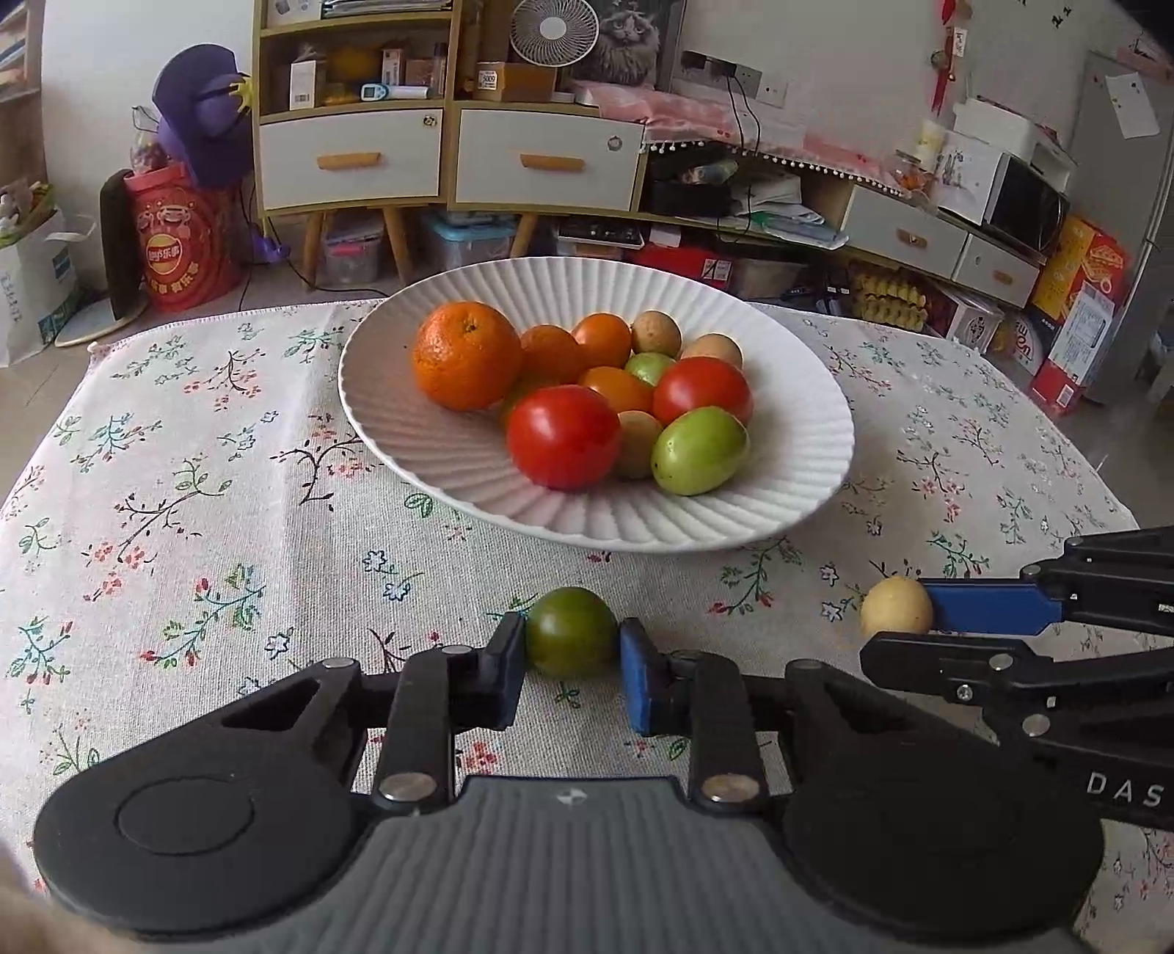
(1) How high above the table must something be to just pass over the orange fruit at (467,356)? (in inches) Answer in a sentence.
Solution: It reaches 2.3 in.
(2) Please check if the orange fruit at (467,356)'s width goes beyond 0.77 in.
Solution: Yes.
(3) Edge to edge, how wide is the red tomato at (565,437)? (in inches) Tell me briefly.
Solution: 1.4 in, roughly.
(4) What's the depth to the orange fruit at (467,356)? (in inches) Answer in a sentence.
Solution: I'd estimate 7.2 in.
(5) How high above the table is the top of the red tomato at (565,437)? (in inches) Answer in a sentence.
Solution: Its top is 2.1 in up.
